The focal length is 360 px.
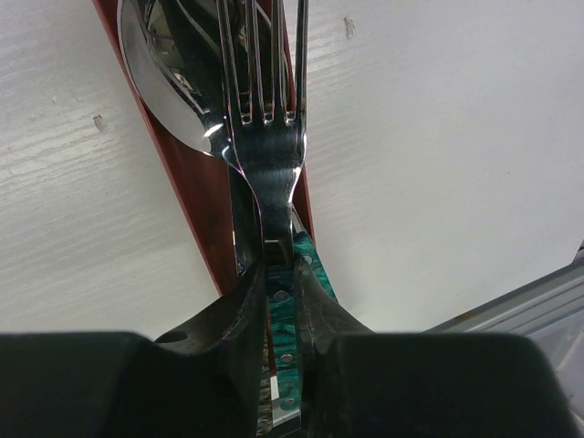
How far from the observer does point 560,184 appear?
0.238 metres

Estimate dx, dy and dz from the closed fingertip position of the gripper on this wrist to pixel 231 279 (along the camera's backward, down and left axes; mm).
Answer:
(-4, 5, 21)

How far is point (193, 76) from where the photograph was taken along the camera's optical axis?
4.02 inches

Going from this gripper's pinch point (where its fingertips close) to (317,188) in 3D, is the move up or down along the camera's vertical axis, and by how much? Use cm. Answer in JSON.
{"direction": "up", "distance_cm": 3.4}

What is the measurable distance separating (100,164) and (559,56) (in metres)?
0.209

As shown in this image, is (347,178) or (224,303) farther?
(347,178)

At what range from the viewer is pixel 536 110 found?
0.615 ft

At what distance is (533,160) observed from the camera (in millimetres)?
212

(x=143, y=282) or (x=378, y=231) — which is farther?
(x=378, y=231)

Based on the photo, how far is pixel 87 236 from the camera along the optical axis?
0.462 ft

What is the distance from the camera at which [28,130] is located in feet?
0.367

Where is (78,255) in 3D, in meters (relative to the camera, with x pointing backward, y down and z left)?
(-0.144, 0.013, 0.087)

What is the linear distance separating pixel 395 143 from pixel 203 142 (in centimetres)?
9.4

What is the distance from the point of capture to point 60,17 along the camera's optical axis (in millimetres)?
98

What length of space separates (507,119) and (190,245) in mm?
170

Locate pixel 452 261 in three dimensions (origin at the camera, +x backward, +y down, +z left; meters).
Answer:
(-0.248, 0.027, -0.109)

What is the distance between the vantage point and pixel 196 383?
49 millimetres

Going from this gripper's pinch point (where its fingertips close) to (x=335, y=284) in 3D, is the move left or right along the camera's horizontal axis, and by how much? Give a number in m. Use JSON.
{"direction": "right", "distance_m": 0.030}

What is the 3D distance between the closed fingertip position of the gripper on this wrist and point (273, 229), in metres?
0.025

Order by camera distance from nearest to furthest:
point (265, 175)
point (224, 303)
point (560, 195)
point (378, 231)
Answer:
point (224, 303), point (265, 175), point (378, 231), point (560, 195)

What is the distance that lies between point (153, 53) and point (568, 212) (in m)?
0.295

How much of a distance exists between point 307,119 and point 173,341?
4.05 inches

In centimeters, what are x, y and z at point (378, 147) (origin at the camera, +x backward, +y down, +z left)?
(-16.5, -3.4, -3.9)

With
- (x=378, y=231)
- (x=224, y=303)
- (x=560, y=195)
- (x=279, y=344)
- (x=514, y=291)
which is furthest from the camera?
(x=514, y=291)

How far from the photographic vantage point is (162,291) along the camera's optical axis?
0.172m

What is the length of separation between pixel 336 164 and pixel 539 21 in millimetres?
107

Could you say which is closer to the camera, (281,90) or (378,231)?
(281,90)
